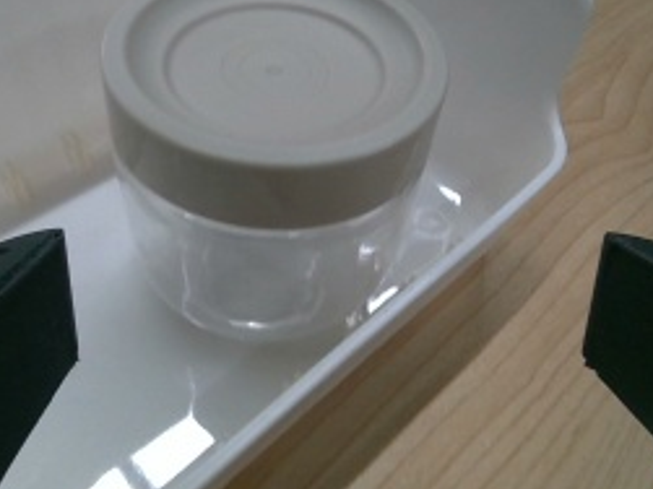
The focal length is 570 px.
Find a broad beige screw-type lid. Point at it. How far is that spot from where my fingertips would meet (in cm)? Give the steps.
Where the fingertips would meet: at (332, 251), depth ≈ 11.2 cm
Broad beige screw-type lid: at (274, 63), depth ≈ 13.5 cm
Ahead = object depth − fingertip depth = 13.5 − 11.2 = 2.3 cm
Right of the fingertips ≈ -1.2 cm
Down from the fingertips ≈ -4.3 cm
Total distance = √(ahead² + right² + down²) = √(2.3² + (-1.2)² + (-4.3)²) = 5.0 cm
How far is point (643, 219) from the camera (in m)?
0.22
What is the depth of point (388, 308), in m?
0.13
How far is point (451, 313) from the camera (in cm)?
19.1
